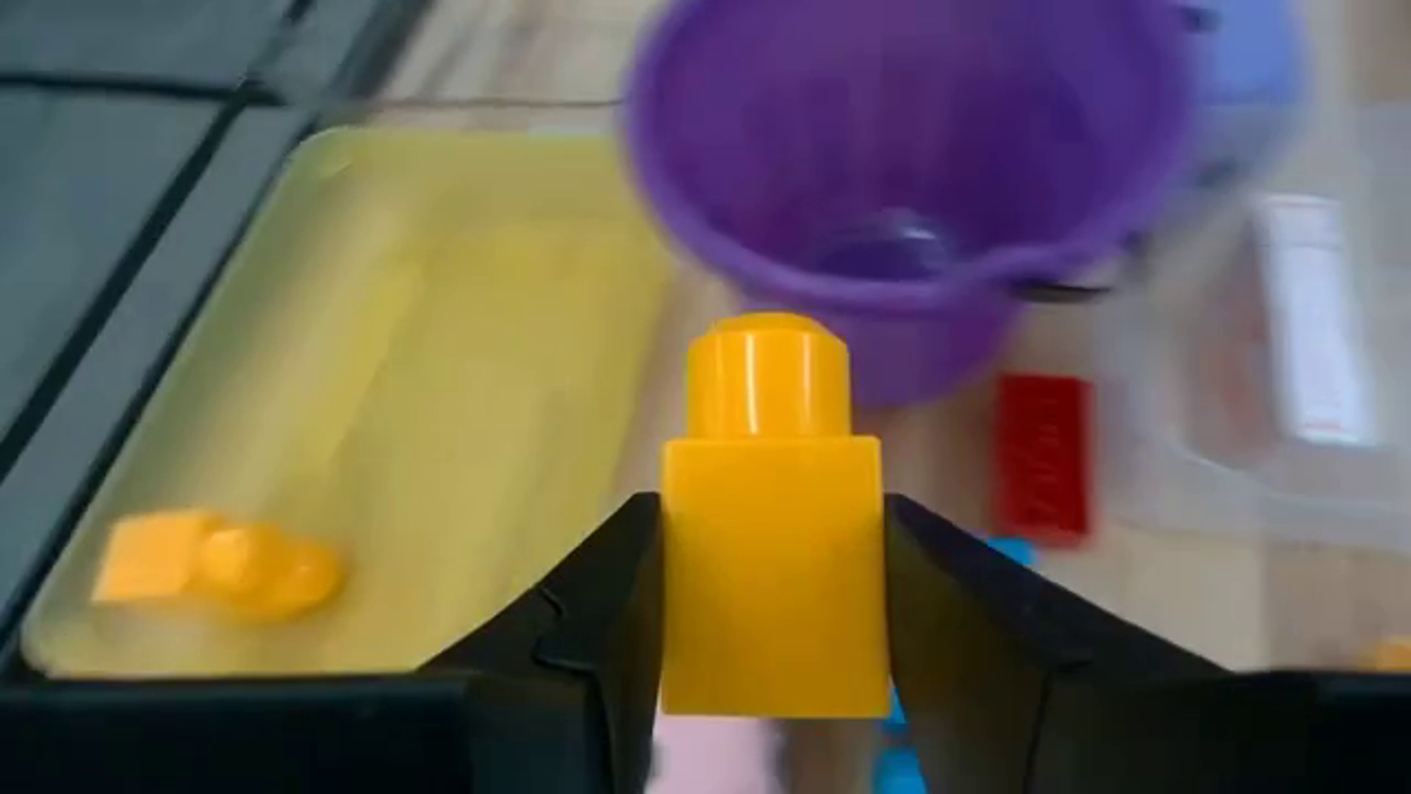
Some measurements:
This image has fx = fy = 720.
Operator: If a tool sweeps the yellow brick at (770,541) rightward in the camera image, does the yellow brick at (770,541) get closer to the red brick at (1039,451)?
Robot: Yes.
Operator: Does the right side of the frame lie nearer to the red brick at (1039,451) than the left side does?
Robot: Yes.
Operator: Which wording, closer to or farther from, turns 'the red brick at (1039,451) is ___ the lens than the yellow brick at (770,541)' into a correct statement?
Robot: Farther from.
